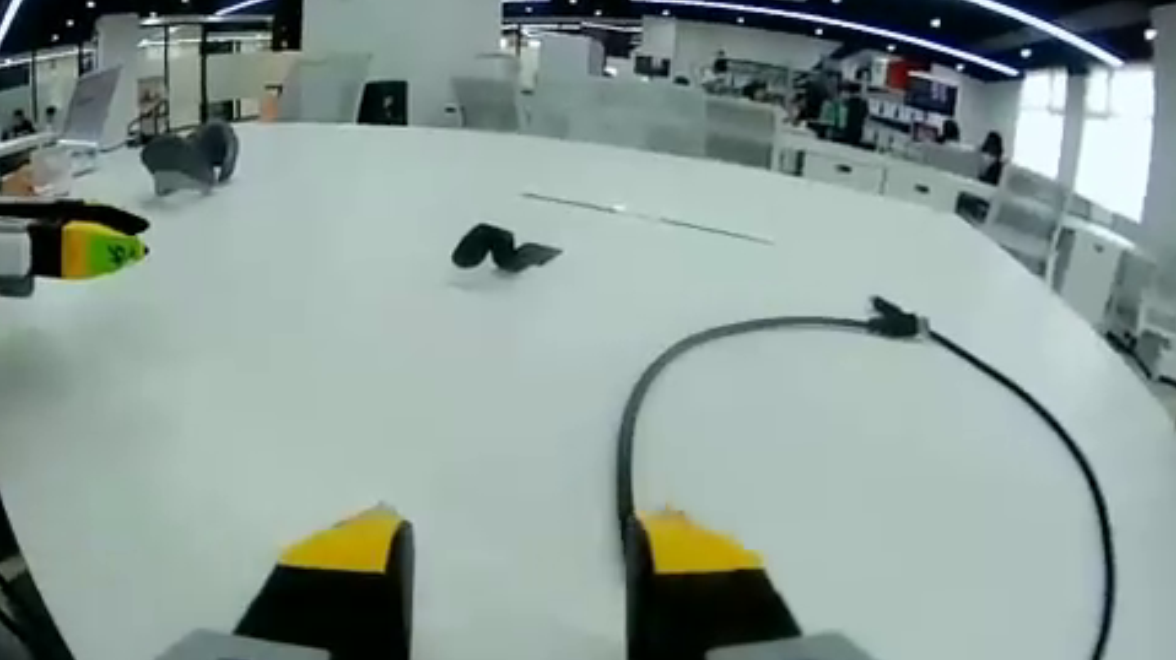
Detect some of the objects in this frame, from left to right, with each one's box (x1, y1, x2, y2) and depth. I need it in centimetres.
laptop: [59, 66, 120, 152], 88.3 cm
office chair: [277, 54, 371, 123], 169.9 cm
small black bent object: [452, 223, 562, 275], 36.1 cm
office chair: [452, 76, 523, 132], 282.5 cm
office chair: [614, 81, 707, 157], 124.0 cm
office chair: [705, 96, 778, 169], 213.0 cm
white cabinet: [803, 152, 884, 194], 198.9 cm
white cabinet: [884, 164, 960, 213], 182.6 cm

